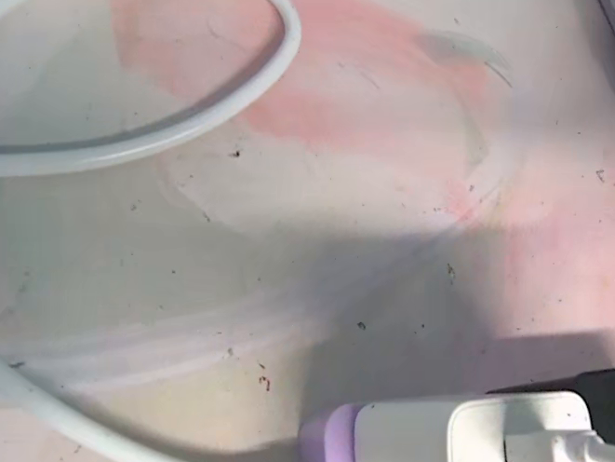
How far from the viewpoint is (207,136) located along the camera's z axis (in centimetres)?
24.7

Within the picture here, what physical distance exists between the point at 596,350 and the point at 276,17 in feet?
0.642

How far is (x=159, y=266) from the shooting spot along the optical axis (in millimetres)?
228

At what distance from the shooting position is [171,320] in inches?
8.84

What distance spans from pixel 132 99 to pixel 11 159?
43 millimetres

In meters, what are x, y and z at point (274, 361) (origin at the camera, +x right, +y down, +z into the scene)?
(-0.009, 0.044, 0.228)

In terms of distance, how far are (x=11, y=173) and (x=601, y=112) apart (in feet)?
0.859

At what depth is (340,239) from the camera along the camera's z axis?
247 mm

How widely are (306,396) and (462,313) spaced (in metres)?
0.072

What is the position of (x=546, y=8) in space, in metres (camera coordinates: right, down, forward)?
(0.128, -0.110, 0.315)

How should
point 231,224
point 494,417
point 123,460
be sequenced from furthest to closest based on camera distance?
point 231,224 > point 123,460 > point 494,417

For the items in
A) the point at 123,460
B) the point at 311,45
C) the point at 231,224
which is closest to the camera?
the point at 123,460

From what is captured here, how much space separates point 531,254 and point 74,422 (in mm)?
185

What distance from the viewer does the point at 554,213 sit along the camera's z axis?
0.914 ft

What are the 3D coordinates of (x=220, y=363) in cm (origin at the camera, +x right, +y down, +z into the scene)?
(-2.7, 4.3, 22.4)

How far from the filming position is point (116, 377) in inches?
8.48

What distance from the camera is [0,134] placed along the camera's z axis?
0.229m

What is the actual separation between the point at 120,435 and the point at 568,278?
19.0 centimetres

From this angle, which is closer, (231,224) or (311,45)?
(231,224)

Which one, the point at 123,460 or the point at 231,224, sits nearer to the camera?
the point at 123,460

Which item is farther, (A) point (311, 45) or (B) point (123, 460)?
(A) point (311, 45)

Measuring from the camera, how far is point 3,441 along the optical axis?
0.671ft

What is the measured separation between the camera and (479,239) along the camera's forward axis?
0.264 meters
